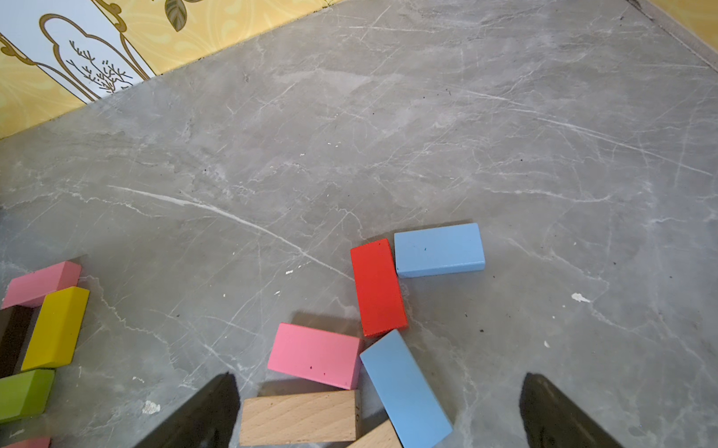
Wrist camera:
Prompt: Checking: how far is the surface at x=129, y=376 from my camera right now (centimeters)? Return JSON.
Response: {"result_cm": 24.7}

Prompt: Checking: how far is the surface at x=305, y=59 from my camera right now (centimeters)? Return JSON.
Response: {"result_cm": 37.7}

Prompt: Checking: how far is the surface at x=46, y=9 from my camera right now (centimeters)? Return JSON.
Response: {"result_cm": 39.7}

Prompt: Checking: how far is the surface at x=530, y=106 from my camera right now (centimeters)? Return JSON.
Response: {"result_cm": 26.1}

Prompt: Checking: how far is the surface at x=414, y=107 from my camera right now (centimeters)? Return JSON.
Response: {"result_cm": 29.4}

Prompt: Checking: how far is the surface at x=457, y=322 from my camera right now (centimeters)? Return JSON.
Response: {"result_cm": 19.8}

